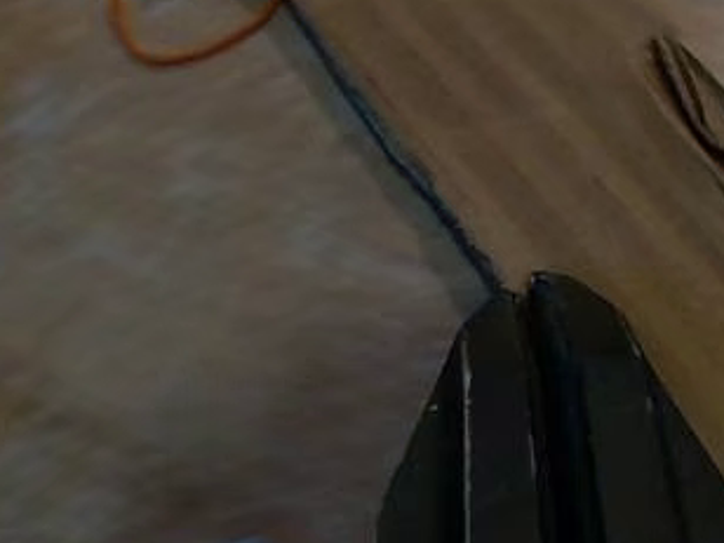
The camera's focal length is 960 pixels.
Prompt: What's the depth to the cardboard located at <527, 85> (m)?
Response: 0.129

Prompt: What distance separates pixel <381, 219> from the camera (m)?
Response: 0.133

Prompt: Find the difference in distance from the camera, pixel <217, 1> versus pixel <692, 452>. (Unit: m)
Response: 0.080

Prompt: Which lies at the greater depth: pixel <34, 34> or pixel <334, 396>?
Response: pixel <34, 34>

Prompt: Estimate the camera's range to pixel <699, 262>. (Unit: m)
Response: 0.113

Prompt: How much distance separates the camera from pixel <506, 118> (m)?
Response: 0.128

